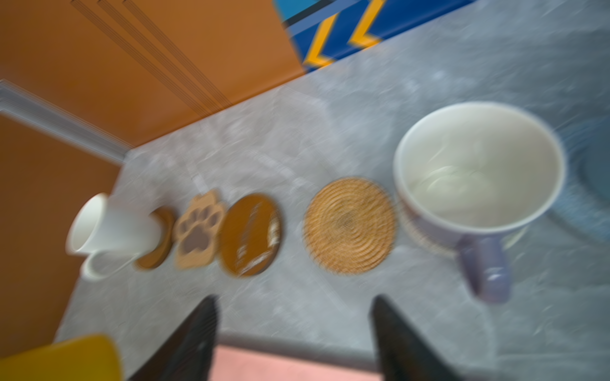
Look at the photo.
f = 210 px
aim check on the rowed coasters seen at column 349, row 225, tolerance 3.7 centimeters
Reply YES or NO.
NO
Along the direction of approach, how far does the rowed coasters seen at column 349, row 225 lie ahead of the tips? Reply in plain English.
Only counting the approach direction, the rowed coasters seen at column 349, row 225 is forward of the fingertip plane by 14 centimeters.
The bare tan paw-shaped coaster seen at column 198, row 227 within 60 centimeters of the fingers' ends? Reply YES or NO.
YES
